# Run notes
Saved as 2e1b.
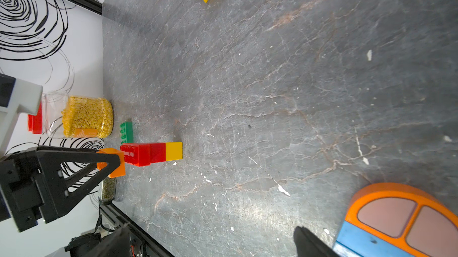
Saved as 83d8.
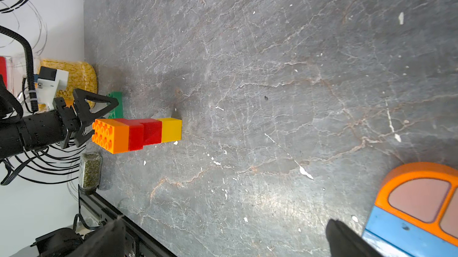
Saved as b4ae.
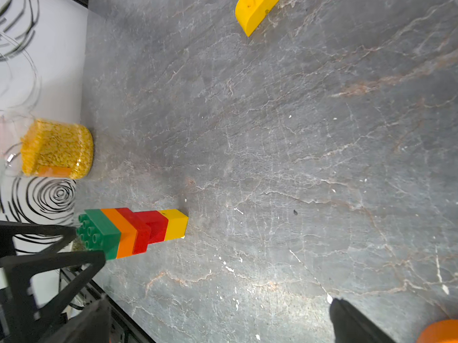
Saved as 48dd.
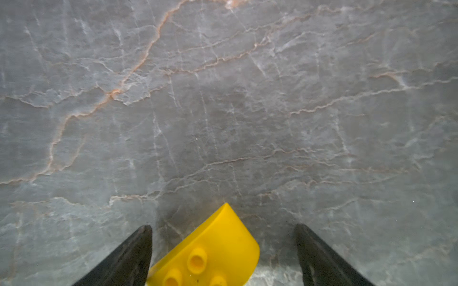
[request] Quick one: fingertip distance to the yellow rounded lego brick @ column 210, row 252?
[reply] 1.5 cm.
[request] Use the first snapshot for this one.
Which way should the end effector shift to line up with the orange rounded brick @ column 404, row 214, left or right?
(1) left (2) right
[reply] 2
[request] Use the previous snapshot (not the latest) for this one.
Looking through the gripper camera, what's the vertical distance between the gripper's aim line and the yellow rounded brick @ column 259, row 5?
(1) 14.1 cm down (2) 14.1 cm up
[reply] 2
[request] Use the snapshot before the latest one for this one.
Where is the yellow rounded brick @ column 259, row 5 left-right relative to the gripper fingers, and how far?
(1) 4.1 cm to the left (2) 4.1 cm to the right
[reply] 2
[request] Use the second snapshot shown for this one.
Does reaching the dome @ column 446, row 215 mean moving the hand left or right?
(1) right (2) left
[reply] 1
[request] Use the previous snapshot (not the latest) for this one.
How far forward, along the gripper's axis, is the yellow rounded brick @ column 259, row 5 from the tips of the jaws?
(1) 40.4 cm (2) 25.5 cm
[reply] 2
